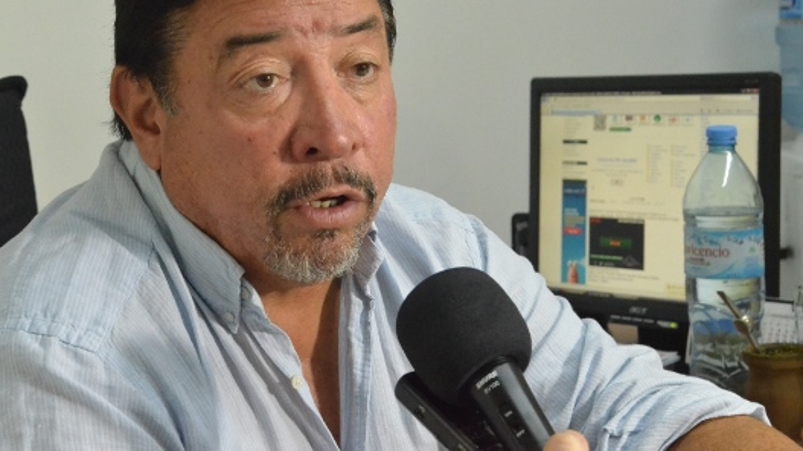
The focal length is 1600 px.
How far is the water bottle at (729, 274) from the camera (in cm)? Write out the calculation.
Edges: (724, 124), (724, 389)
Physical size ≈ 27.9 cm
Size in pixels = 389 − 124 = 265 px
Depth = focal length × physical size / size in pixels = 1600 × 27.9 / 265 = 168.5 cm
